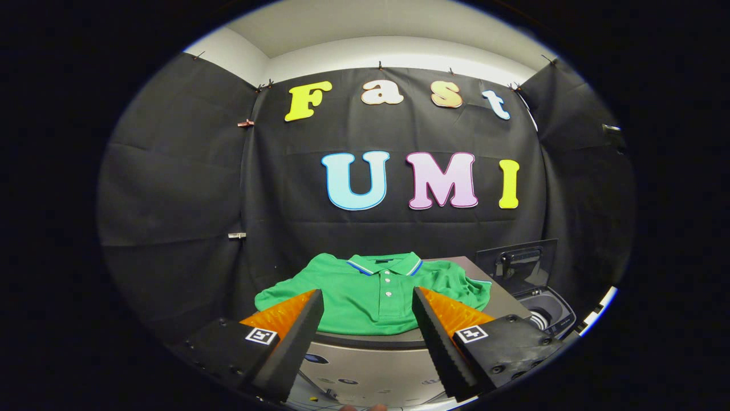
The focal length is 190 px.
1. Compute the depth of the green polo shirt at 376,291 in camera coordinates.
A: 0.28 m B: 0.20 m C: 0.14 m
A
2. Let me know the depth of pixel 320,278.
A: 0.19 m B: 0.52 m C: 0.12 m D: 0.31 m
D
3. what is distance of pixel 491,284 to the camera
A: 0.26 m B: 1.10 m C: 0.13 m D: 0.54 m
A
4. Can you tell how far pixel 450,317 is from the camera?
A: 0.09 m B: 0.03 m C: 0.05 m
A
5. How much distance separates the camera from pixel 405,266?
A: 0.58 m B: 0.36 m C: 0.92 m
B
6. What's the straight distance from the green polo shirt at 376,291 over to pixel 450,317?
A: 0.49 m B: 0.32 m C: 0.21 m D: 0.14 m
C
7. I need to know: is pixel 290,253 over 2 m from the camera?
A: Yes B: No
B
